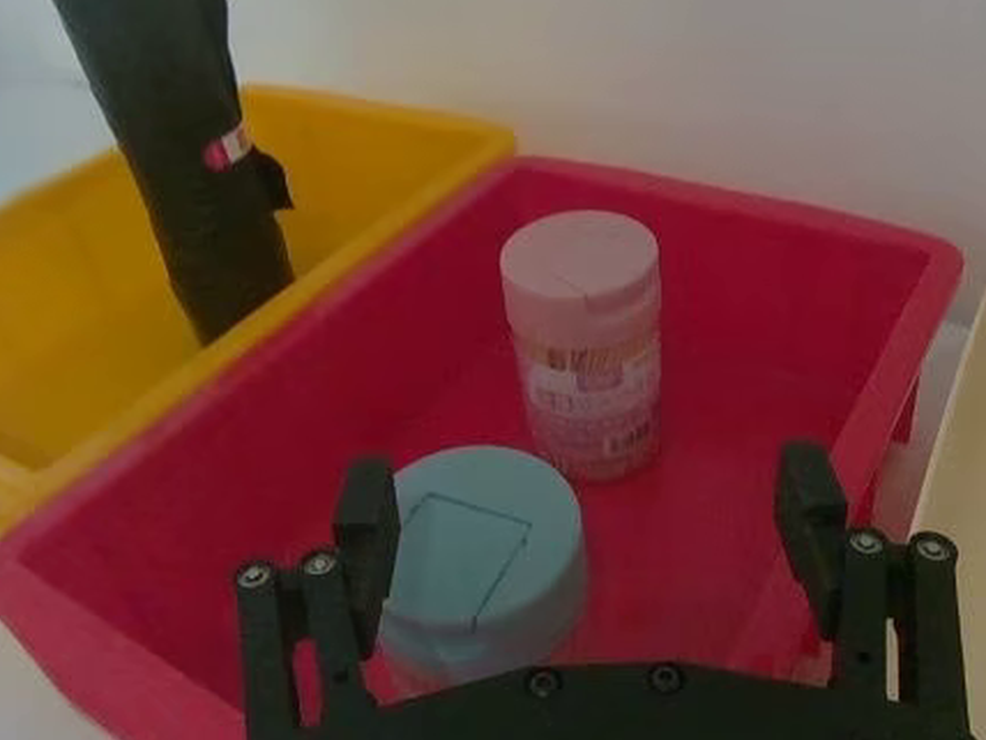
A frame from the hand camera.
With the gripper opened to 2 centimeters, will the pink-lidded jar @ [586, 335] fit between the fingers? Answer in JSON.
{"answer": false}

What's your best estimate of how long the pink-lidded jar @ [586, 335] is? Measure in centimetres. Answer in JSON.
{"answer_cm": 8.9}

Depth reading at the blue-lidded jar @ [484, 556]? Measure in centimetres. Answer in JSON.
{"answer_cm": 18.4}

Give me the range from the camera to the pink-lidded jar @ [586, 335]. Measure in centimetres. Answer in JSON.
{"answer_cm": 26.7}

